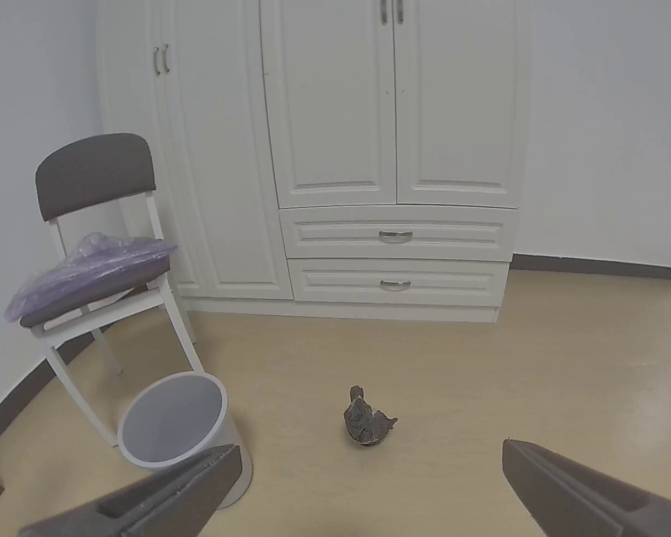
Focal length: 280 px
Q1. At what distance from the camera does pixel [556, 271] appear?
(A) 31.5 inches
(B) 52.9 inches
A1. B

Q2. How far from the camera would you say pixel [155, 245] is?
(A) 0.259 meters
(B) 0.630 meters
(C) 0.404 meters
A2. B

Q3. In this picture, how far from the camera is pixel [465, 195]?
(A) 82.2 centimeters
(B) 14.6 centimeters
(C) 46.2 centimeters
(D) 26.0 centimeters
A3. A

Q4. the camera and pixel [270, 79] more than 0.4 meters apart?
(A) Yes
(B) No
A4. A

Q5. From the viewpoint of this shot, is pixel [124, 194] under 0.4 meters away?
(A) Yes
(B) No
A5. B

